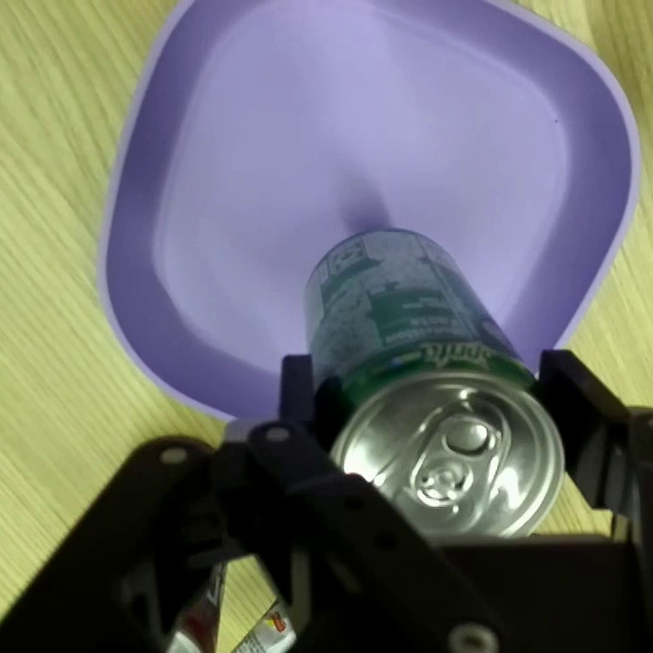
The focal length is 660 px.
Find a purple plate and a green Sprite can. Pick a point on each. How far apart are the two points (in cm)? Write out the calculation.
Purple plate: pixel (343, 116), depth ~ 25.6 cm
Green Sprite can: pixel (448, 438), depth ~ 14.6 cm
Gap in the image plane ~ 10.6 cm
Depth gap = 25.6 - 14.6 = 11.0 cm
Straight-line distance = sqrt(gap in the image plane**2 + depth gap**2) = sqrt(10.6**2 + 11.0**2) = 15.3 cm
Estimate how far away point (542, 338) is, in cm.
27.0
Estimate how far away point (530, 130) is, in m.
0.258
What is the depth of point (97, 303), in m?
0.289
